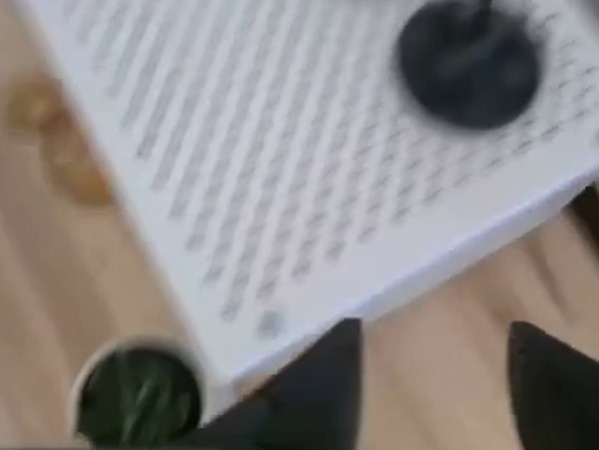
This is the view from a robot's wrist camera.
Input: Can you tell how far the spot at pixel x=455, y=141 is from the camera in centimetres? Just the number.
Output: 22.8
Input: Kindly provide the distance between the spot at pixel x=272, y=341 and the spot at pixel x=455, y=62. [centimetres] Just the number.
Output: 13.8
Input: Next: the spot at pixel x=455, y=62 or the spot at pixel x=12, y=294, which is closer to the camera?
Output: spot at pixel x=455, y=62
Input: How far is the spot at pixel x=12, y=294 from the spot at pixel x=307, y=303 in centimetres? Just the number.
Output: 26.4
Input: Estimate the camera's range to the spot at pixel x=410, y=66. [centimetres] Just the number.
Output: 23.5
